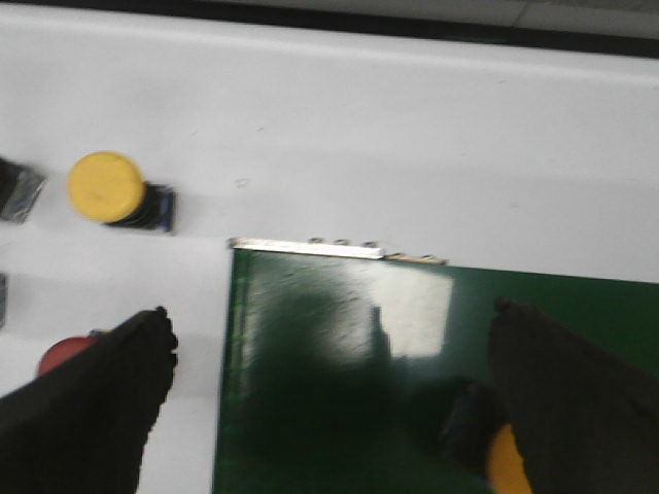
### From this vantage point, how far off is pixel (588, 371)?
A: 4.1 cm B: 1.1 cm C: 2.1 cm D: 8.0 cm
D

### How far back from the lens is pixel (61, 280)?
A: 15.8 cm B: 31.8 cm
B

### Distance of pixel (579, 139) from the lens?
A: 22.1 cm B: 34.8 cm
B

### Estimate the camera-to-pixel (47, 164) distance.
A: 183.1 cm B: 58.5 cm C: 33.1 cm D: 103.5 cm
C

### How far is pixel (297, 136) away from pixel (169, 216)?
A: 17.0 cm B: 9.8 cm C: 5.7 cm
B

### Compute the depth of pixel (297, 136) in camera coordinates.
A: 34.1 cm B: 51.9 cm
A

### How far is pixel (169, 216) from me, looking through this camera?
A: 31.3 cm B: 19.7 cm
A

